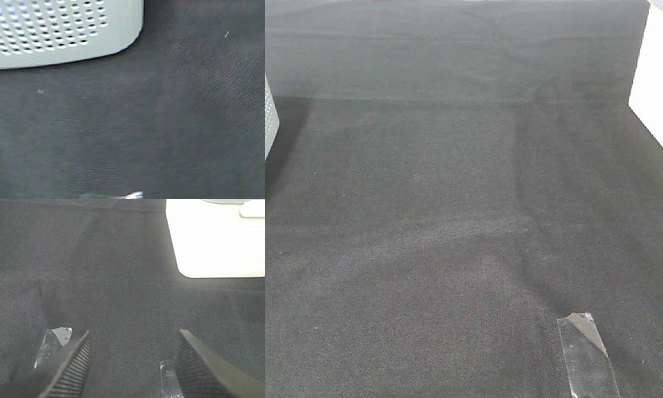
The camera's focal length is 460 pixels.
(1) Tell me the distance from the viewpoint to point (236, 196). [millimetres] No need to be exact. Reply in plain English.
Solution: Around 366 mm.
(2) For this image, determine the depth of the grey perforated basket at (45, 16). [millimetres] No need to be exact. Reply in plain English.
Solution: Its depth is about 367 mm.
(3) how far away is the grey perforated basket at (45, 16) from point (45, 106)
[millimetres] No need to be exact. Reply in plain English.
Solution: ~88 mm
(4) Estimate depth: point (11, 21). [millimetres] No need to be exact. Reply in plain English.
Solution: Somewhere near 368 mm.
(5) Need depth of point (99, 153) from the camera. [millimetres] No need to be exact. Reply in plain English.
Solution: Estimated at 391 mm.
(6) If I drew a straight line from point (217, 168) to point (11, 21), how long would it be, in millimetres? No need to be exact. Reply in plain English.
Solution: ~202 mm
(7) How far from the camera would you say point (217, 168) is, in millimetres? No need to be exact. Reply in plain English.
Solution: Around 378 mm.
